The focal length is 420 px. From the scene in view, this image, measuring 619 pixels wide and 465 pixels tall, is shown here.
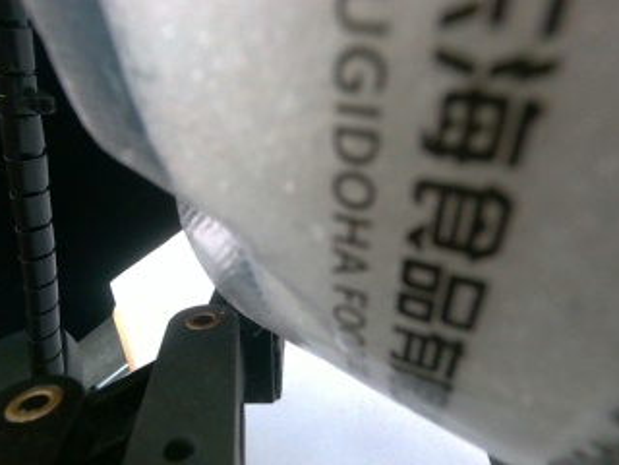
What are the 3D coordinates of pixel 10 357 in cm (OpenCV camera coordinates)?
(-17.5, 7.3, 24.2)

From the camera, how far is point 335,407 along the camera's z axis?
228mm

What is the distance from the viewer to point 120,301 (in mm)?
370

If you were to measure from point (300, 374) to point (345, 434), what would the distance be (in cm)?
4.6

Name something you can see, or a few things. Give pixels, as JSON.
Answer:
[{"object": "packet", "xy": [480, 194]}]

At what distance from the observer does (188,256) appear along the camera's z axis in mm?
371

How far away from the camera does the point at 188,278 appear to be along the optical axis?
351 millimetres

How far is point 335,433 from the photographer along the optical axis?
0.718 ft

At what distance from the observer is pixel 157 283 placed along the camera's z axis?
0.362 metres

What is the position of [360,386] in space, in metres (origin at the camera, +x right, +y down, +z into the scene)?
(0.028, 0.085, 0.231)

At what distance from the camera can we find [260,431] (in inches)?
9.27

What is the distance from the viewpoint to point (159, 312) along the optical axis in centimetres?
33.7
